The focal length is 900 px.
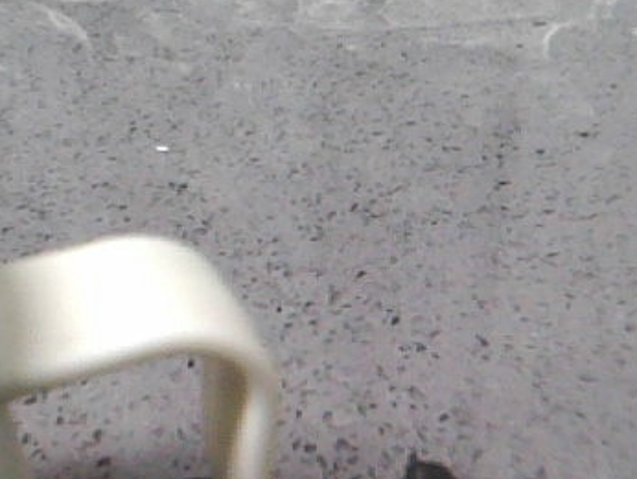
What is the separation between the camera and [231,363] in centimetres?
8.8

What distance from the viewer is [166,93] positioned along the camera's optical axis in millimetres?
302

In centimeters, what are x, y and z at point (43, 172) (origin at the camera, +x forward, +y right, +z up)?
(26.3, -7.9, 1.9)

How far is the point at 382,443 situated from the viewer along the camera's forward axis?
7.01 inches

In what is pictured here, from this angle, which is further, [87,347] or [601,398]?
[601,398]

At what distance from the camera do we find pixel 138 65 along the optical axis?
31.9 centimetres

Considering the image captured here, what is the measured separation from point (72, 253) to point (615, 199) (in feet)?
0.617

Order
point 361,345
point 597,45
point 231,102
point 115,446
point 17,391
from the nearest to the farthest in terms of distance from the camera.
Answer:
point 17,391 < point 115,446 < point 361,345 < point 231,102 < point 597,45

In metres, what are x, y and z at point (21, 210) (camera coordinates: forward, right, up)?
(0.247, -0.081, 0.008)

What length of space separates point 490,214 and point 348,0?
15.1 cm

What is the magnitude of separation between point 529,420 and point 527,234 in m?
0.065

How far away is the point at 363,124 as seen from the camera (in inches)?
11.13

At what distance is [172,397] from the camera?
0.189 m

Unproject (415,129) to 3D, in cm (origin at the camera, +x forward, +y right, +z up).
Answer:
(27.9, 2.9, 3.3)

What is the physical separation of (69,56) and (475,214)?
0.165m

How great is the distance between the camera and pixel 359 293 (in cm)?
21.6

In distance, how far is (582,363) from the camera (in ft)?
0.643

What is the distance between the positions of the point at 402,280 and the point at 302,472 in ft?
0.209

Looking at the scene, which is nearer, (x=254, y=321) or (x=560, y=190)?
(x=254, y=321)

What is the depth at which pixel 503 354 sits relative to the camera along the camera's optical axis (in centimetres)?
19.9

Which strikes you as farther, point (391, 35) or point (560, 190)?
point (391, 35)

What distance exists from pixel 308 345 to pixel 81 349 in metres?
0.124

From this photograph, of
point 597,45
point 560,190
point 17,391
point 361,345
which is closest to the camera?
point 17,391
